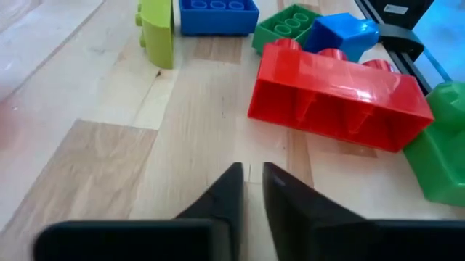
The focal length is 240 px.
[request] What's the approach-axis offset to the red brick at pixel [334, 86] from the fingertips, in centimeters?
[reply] About 3.3 centimeters, forward only.
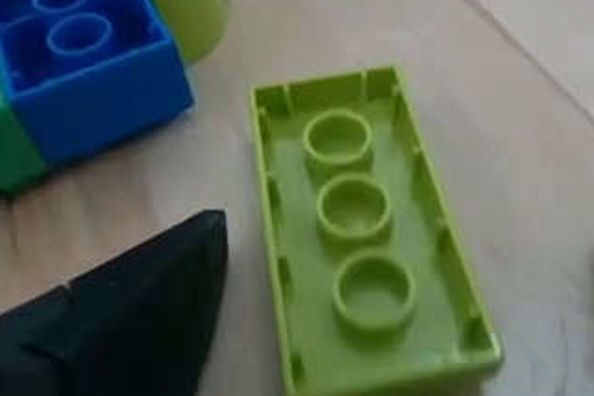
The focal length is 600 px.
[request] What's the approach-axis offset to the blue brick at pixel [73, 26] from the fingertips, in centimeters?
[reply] About 2.0 centimeters, forward only.
